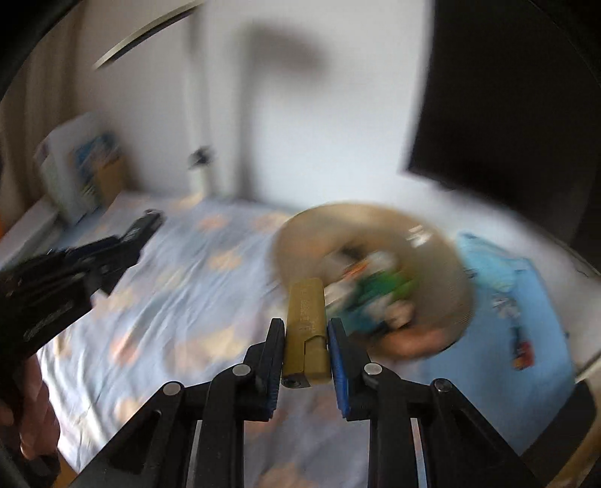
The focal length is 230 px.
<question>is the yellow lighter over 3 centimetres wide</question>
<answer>no</answer>
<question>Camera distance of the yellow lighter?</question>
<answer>9.1 centimetres</answer>
